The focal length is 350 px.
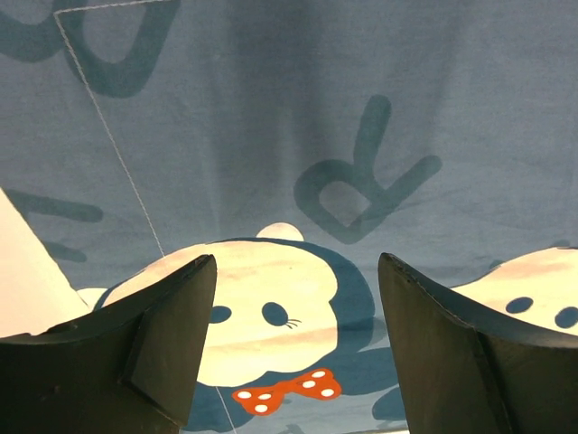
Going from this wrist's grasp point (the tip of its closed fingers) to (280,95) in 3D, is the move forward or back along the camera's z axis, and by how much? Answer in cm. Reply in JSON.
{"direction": "back", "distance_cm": 2.6}

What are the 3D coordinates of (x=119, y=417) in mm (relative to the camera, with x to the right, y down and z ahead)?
(-36, 42, 73)

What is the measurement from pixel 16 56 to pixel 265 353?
0.625 ft

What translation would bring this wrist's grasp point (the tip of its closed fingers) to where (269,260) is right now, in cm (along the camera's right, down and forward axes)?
(-1.3, 0.2, 2.3)

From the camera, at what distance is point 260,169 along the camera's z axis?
0.461ft

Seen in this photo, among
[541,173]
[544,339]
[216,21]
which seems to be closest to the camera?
[544,339]

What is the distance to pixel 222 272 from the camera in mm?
174

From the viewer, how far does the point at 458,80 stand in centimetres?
12.5

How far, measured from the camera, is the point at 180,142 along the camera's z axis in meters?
0.130

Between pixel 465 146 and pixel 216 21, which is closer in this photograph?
pixel 216 21

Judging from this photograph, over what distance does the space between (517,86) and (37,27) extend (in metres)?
0.160

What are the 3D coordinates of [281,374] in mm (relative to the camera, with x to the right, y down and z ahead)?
(-8, 108, 241)

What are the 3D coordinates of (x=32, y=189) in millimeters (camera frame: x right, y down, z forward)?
(-103, -11, 137)

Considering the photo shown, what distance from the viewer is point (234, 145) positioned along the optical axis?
0.133m

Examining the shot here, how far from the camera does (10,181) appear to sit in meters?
0.134

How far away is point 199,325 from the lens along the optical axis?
123 mm

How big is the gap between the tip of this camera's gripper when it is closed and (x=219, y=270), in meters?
0.045

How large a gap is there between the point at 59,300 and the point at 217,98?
137 mm

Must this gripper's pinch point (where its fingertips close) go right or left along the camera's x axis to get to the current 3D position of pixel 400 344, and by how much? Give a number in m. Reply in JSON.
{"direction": "right", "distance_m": 0.034}

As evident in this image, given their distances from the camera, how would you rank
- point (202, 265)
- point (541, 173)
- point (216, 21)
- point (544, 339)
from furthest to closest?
point (541, 173), point (202, 265), point (216, 21), point (544, 339)

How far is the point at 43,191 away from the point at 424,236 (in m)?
0.166

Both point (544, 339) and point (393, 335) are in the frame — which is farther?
point (393, 335)

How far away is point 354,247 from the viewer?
0.562 ft

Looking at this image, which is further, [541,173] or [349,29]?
[541,173]

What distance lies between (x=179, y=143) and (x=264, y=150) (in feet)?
0.104

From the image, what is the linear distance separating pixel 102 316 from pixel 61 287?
0.114 metres

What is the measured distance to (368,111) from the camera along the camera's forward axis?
12.9cm
